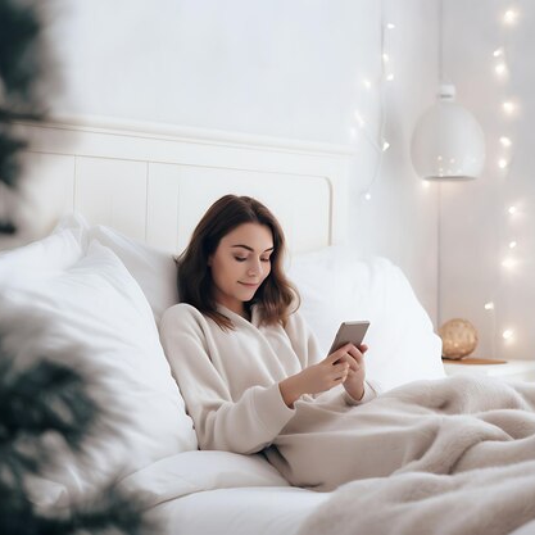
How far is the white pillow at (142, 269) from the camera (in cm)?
198.5
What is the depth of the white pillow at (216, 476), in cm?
152.3
